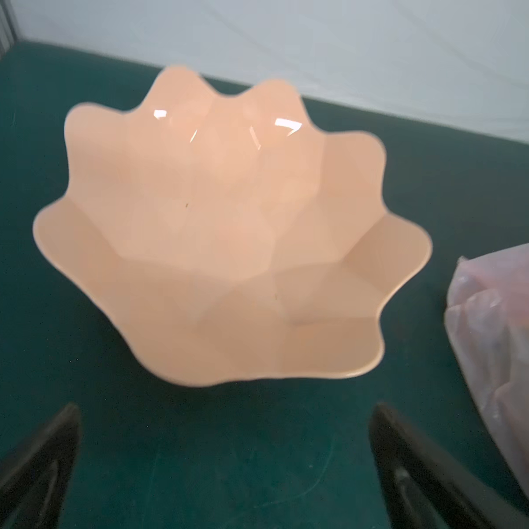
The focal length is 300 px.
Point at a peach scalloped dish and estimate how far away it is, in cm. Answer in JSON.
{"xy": [231, 229], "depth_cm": 25.1}
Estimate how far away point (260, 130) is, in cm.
27.3
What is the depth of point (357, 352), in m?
0.152
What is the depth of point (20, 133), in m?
0.280
